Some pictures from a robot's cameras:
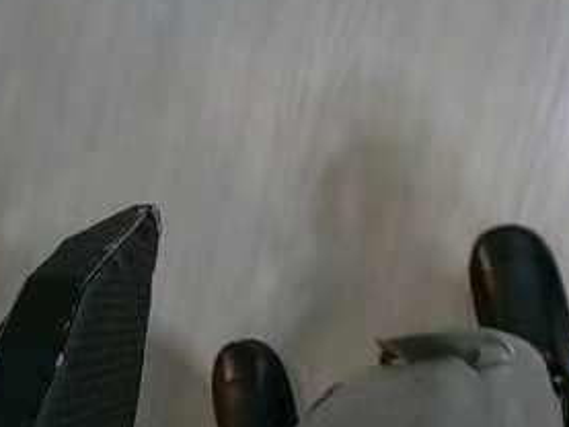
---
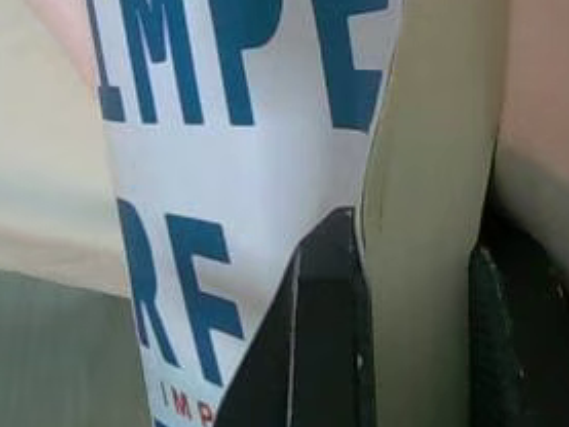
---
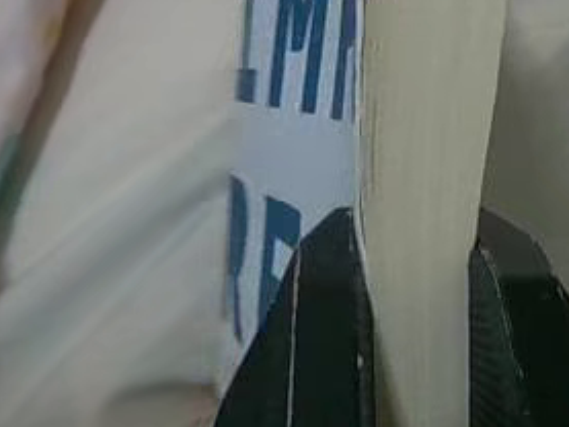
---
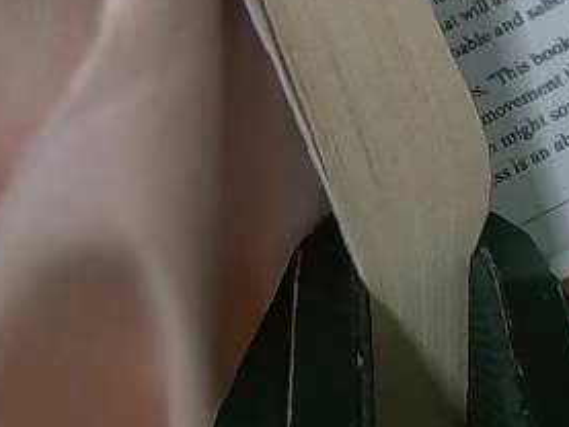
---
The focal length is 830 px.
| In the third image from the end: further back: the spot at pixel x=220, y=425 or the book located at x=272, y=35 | the book located at x=272, y=35 |
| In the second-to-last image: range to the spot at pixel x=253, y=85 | 18 cm |
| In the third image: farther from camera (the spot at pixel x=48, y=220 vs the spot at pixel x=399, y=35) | the spot at pixel x=48, y=220 |
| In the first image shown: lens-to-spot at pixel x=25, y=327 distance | 9 cm |
